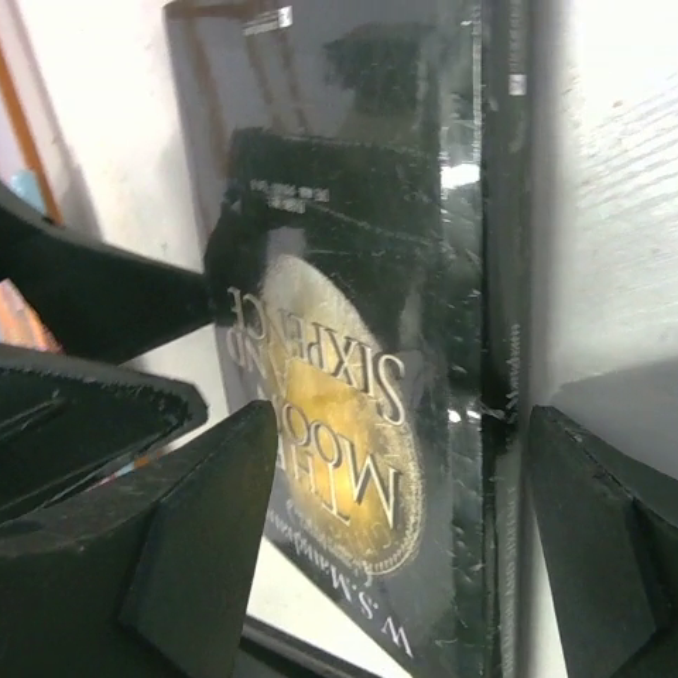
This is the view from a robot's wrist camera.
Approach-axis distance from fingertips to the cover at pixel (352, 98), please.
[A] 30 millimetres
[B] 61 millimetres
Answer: B
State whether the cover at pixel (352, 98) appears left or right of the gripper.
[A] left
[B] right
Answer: A
